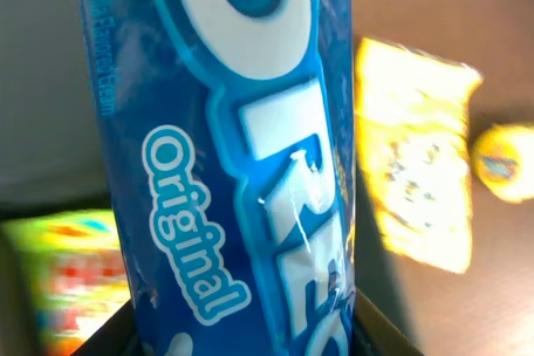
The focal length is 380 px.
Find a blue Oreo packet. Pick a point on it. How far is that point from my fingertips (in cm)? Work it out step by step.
Where the fingertips would meet: pixel (241, 304), depth ≈ 9.5 cm
Blue Oreo packet: pixel (242, 170), depth ≈ 5.5 cm
Ahead = object depth - fingertip depth = 5.5 - 9.5 = -4.0 cm
Right of the fingertips ≈ 0.1 cm
Down from the fingertips ≈ -3.4 cm
Total distance = √(ahead² + right² + down²) = √((-4.0)² + 0.1² + (-3.4)²) = 5.3 cm
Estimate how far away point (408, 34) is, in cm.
34.6
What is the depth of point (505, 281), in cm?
32.5
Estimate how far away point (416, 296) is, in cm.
29.7
